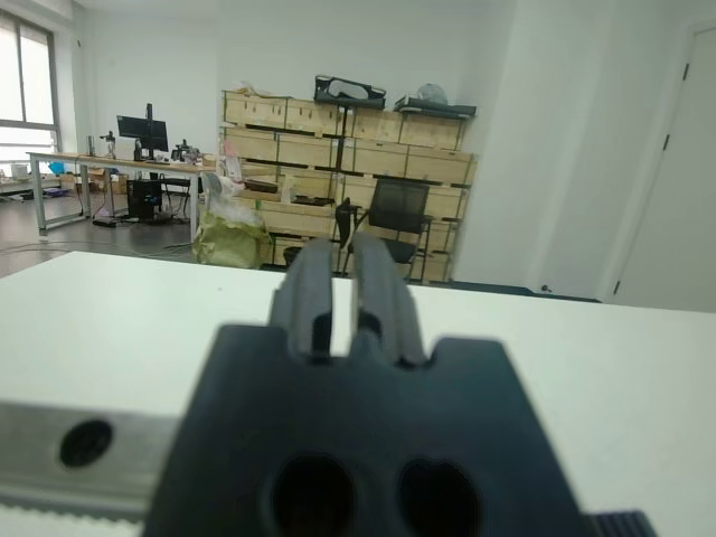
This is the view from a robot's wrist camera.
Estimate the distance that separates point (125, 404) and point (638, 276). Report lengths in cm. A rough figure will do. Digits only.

263

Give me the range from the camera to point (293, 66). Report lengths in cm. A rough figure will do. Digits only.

311

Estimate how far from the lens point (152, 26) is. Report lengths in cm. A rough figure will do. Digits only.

348

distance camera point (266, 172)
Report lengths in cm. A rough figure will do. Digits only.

294

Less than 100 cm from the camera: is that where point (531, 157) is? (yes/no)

No

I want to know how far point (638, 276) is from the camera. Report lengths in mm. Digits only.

1990

